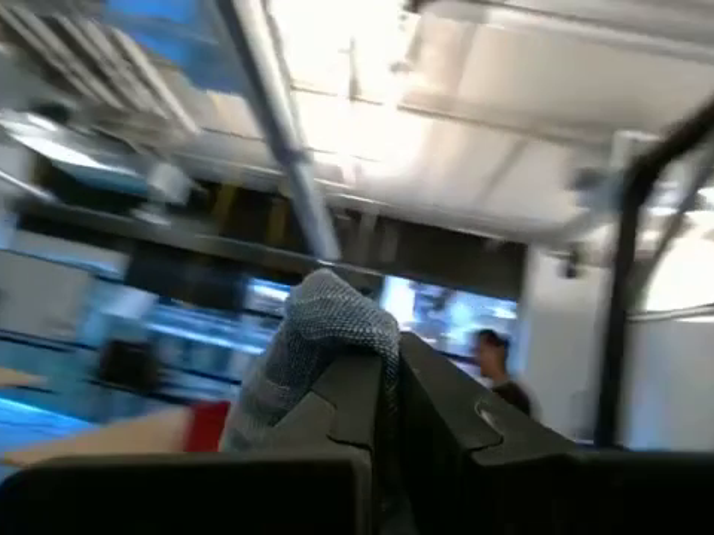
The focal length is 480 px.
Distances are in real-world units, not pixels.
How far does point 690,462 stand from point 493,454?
0.02 meters

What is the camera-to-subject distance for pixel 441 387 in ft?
0.25

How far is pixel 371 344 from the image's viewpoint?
0.10 meters

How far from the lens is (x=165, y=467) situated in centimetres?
3.4

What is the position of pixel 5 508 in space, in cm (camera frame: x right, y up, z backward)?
(-2.6, -1.8, -3.4)

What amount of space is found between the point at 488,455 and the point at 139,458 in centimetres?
3.9

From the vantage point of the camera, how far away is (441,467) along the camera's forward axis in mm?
68

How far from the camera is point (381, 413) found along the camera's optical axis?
7.3 centimetres

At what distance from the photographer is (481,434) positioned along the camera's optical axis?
6.1 centimetres

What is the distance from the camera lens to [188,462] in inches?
1.34

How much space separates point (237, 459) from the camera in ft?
0.11

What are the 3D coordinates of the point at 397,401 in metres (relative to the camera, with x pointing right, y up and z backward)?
(0.008, -0.025, -0.090)

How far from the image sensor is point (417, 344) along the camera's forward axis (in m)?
0.10

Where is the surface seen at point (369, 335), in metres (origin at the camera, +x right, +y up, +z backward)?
(0.002, -0.014, -0.097)
